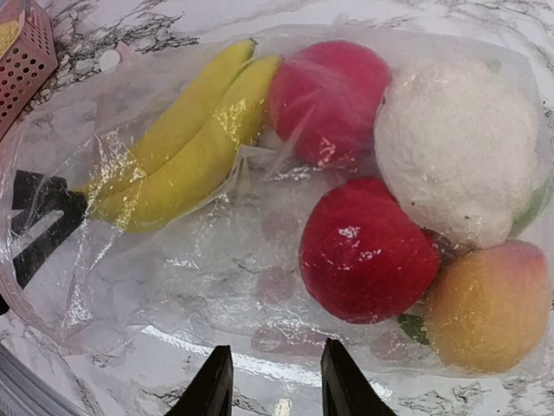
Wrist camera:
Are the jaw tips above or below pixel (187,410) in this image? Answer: above
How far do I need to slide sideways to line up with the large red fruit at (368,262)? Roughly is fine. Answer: right: 4 centimeters
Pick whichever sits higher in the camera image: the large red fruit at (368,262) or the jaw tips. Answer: the large red fruit at (368,262)
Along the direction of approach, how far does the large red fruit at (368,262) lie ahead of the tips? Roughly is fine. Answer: approximately 4 centimeters
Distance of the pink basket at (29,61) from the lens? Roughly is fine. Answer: approximately 26 centimeters
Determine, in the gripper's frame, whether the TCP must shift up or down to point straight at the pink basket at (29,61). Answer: up
